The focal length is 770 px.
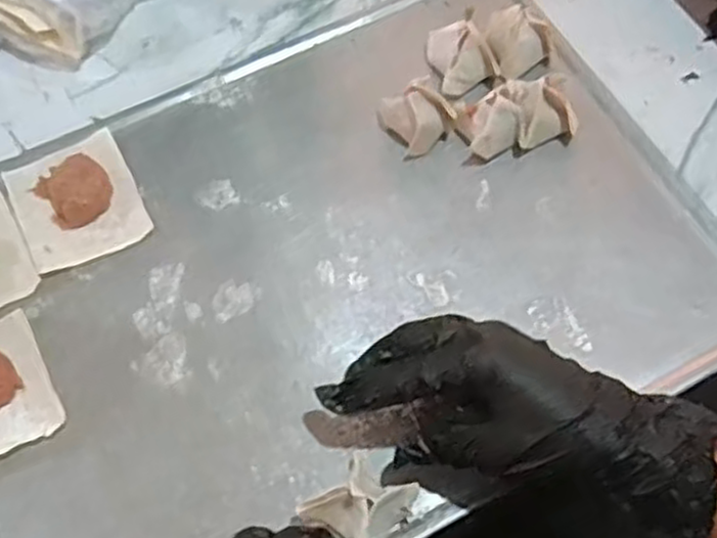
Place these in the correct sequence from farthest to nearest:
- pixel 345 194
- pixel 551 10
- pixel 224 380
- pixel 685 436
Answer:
pixel 551 10, pixel 345 194, pixel 224 380, pixel 685 436

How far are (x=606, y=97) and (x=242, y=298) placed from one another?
0.266m

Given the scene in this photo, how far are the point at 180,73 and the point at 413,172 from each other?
0.587 feet

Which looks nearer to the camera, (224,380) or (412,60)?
(224,380)

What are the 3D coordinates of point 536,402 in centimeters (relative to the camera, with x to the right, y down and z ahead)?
(7.9, 6.0, 33.9)

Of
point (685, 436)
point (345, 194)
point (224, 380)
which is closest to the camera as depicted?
point (685, 436)

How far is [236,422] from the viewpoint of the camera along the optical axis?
0.429m

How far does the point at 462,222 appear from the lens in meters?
0.476

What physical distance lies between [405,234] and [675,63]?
22.4 centimetres

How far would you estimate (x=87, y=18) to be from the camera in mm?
529

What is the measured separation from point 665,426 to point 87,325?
1.046ft

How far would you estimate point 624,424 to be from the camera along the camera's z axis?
338 mm

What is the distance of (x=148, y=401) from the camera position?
17.18 inches

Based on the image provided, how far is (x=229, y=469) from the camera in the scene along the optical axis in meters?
0.417

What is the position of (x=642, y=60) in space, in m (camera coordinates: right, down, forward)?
(0.193, -0.140, 0.524)

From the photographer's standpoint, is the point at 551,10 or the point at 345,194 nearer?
the point at 345,194

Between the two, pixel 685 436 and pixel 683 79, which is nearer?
pixel 685 436

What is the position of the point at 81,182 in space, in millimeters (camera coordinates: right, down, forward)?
(-165, -51, 473)

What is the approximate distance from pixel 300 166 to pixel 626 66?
230 mm

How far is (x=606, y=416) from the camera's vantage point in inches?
13.35

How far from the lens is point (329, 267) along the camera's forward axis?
466 mm

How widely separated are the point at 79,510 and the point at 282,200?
0.697 feet

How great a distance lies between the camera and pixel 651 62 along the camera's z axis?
52.3 cm
